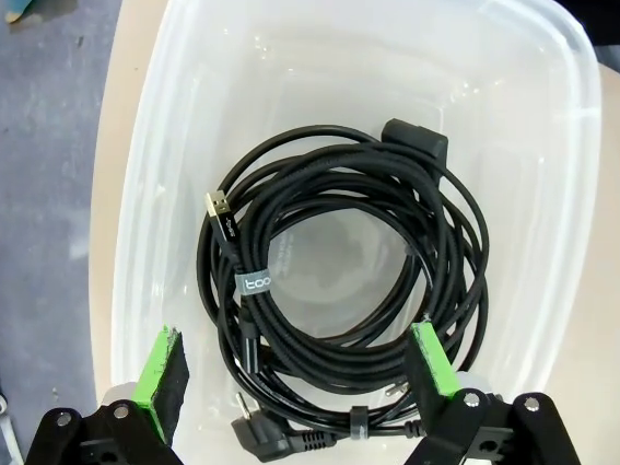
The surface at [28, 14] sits 97.0 centimeters from the camera.
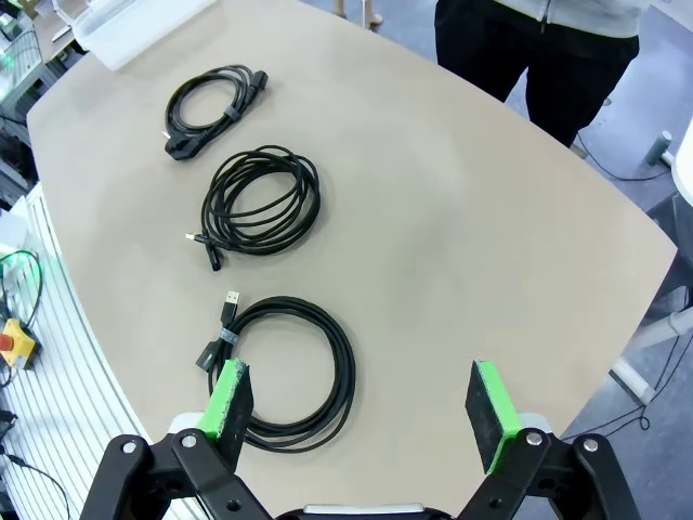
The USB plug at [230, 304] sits 40.1 centimeters from the camera.
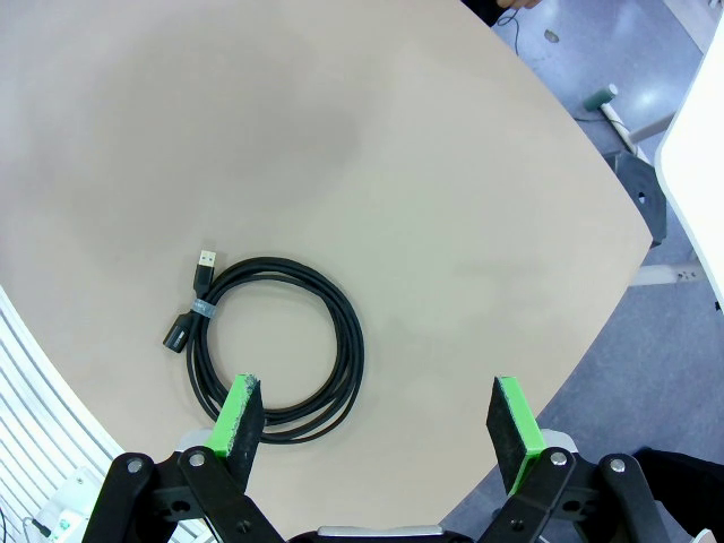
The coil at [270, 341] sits 34.6 centimeters from the camera.
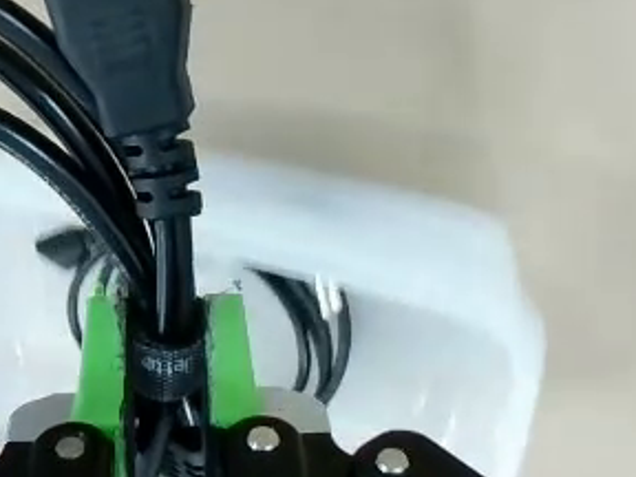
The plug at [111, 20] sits 11.3 centimeters from the camera.
